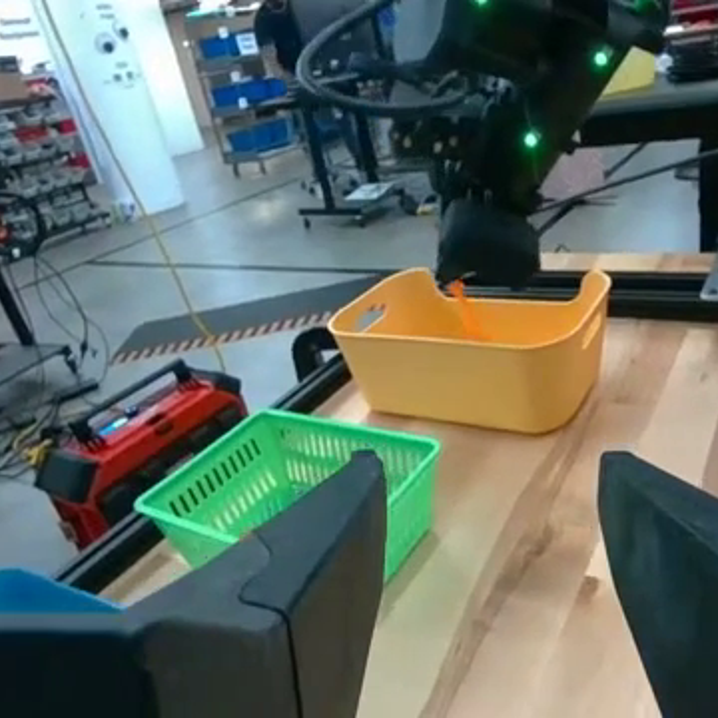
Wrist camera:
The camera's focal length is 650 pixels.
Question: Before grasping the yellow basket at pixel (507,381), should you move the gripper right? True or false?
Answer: true

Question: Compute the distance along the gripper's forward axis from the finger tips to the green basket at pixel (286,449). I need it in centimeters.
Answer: 30.4cm in the pointing direction.

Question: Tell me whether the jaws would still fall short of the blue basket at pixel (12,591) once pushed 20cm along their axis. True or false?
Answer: false

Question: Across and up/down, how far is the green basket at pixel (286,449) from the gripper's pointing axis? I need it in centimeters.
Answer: You'd move 11.5cm left and 15.3cm down.

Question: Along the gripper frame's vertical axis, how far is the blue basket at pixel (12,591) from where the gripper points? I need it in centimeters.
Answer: Move 16.0cm down.

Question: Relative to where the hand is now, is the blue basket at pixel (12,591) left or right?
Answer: Left, that's it.

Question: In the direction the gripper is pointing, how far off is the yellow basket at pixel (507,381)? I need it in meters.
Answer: About 0.310m.

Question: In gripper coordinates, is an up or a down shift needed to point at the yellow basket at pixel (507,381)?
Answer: Go down.

